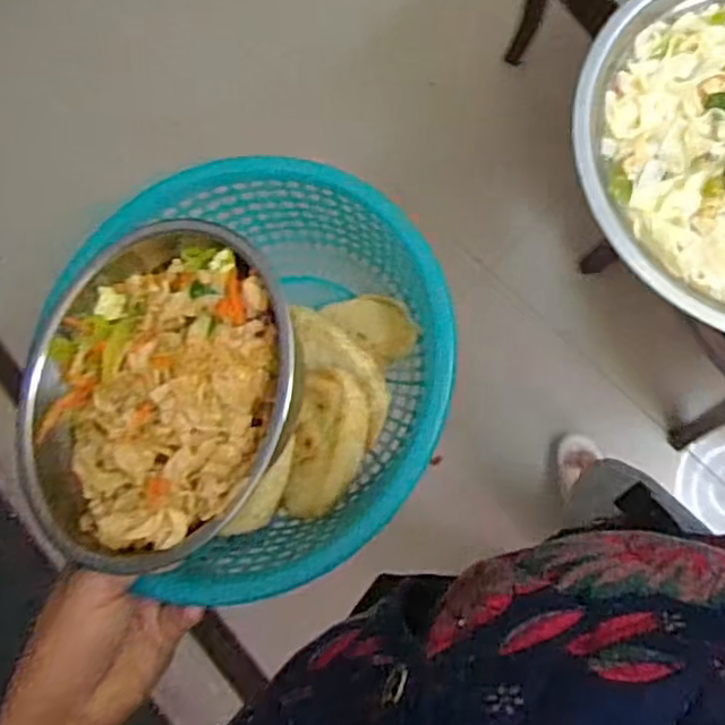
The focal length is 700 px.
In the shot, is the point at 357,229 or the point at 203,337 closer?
the point at 203,337

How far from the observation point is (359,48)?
1.675 m

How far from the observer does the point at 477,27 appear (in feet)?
5.085

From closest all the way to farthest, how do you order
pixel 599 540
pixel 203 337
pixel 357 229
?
pixel 599 540 → pixel 203 337 → pixel 357 229

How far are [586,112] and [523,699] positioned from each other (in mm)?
261

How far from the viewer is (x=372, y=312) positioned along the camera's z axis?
0.521m

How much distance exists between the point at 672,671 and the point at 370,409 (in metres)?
0.266

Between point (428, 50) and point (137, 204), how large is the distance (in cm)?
133.1

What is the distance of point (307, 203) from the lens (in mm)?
511

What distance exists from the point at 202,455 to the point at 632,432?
1.201 meters

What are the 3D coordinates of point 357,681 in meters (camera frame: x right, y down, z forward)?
(0.004, 0.120, 0.315)

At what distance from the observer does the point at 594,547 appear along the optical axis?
319 mm

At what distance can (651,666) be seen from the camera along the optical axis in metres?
0.244

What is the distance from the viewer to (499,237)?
148.2 centimetres

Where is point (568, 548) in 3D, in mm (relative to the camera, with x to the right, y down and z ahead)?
(96, 81, 325)

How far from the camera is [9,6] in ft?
5.637

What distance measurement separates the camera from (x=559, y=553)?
324 millimetres

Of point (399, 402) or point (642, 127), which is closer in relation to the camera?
point (642, 127)

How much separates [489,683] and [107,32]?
75.24 inches

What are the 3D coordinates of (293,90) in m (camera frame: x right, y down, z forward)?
(-0.167, -0.705, 1.761)

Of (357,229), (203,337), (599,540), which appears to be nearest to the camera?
(599,540)

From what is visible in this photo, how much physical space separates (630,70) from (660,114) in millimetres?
32
